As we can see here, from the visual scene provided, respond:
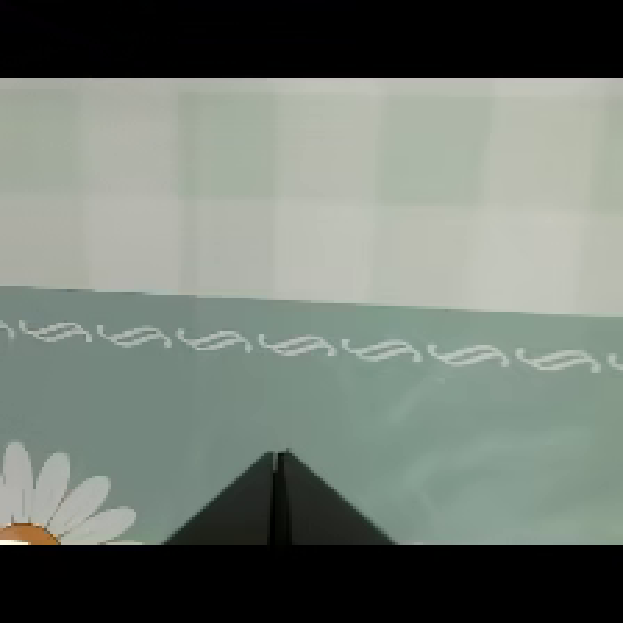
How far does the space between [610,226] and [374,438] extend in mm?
129

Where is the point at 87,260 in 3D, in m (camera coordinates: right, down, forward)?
(-0.080, -0.038, 0.280)

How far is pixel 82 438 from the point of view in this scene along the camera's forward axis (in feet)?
1.001

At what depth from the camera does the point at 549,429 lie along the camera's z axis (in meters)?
0.278

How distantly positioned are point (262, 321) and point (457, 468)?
0.362 feet

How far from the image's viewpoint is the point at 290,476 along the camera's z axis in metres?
0.173

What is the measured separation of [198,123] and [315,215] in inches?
2.36

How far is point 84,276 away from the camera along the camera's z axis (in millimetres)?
282

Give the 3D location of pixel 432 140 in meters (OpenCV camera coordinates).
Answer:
(0.064, -0.081, 0.250)

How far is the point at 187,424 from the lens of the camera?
0.974ft

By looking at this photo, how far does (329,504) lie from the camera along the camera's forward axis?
0.152 metres

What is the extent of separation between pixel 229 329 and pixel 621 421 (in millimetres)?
173

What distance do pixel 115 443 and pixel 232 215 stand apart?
4.83 inches

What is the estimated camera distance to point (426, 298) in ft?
0.880

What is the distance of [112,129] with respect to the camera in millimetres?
263

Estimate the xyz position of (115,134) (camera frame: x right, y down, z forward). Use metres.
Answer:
(-0.064, -0.087, 0.263)

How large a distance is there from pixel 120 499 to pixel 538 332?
0.207 m

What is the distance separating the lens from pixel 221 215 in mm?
268
